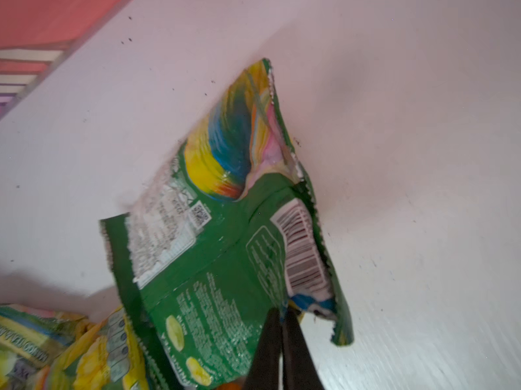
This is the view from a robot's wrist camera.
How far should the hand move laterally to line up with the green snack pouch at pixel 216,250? 3.8 centimetres to the left
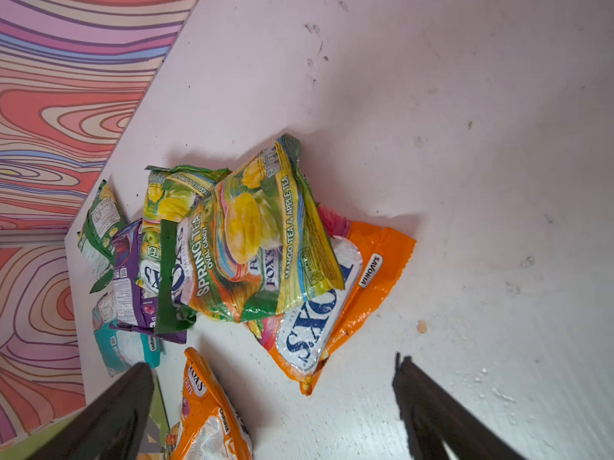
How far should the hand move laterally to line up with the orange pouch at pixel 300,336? 2.0 centimetres to the right
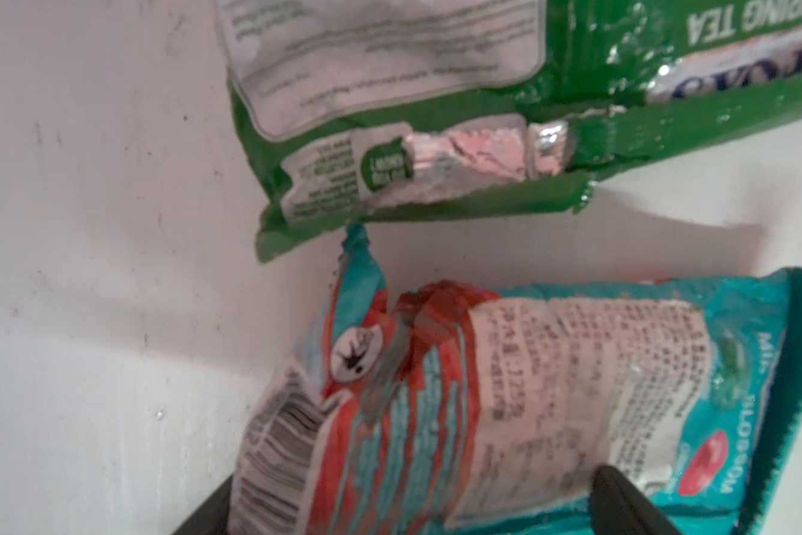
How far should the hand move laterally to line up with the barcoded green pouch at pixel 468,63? 1.0 centimetres to the right
